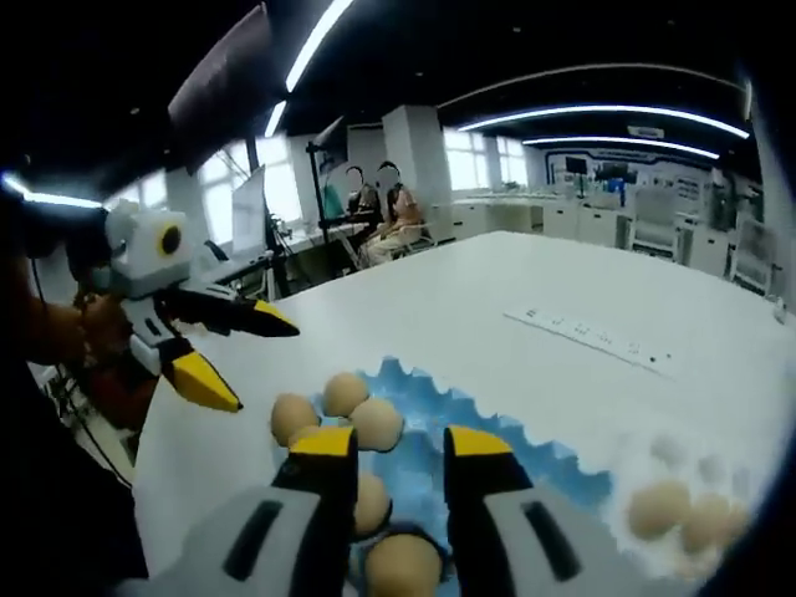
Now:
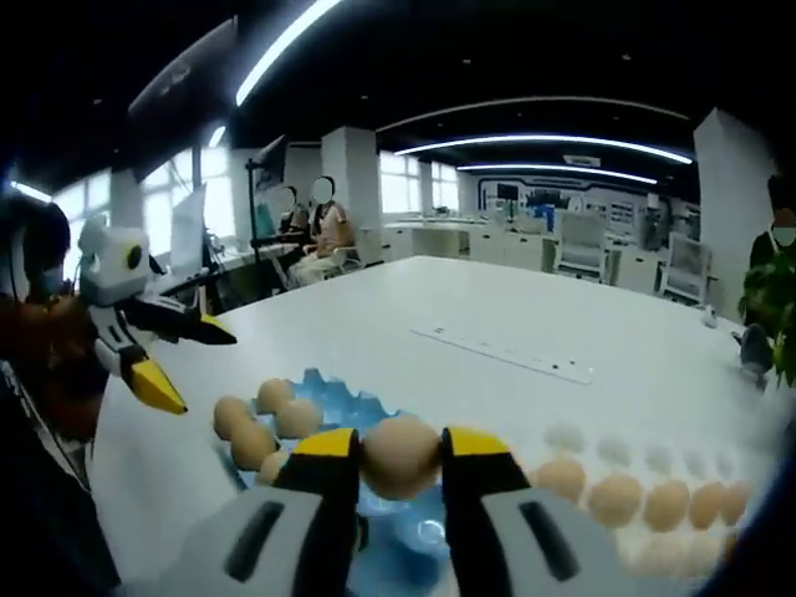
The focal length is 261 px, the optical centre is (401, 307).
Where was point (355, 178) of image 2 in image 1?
[420, 156]
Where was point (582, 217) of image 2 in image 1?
[653, 192]
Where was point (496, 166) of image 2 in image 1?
[562, 138]
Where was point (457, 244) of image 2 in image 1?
[529, 220]
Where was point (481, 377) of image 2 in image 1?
[577, 371]
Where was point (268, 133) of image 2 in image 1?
[326, 118]
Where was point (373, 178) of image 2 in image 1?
[439, 155]
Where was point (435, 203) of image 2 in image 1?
[504, 178]
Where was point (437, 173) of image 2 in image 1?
[503, 148]
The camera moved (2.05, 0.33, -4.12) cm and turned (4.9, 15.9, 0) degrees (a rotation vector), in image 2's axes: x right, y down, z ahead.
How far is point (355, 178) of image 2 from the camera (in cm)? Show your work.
Same point in image 1: (420, 156)
Lens distortion: too large to triangulate
Estimated depth ~ 391.4 cm
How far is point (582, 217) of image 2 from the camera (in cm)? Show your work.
Same point in image 1: (653, 192)
Lens distortion: too large to triangulate
Estimated depth ~ 174.9 cm
